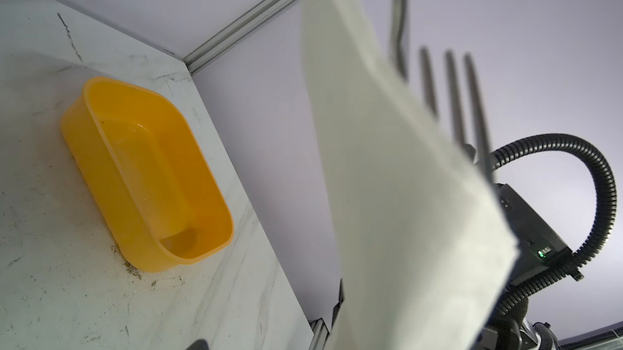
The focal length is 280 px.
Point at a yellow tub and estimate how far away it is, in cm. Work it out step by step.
Position in the image: (126, 133)
Edges: (93, 195), (196, 144)
Size in the image = sqrt((196 - 93)**2 + (195 - 144)**2) = 115 px
Physical size ~ 16.6 cm
Depth = focal length * physical size / size in the image = 280 * 16.6 / 115 = 40.4 cm
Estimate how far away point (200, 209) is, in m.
0.467
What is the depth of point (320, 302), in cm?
77.4
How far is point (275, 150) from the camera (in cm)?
73.1
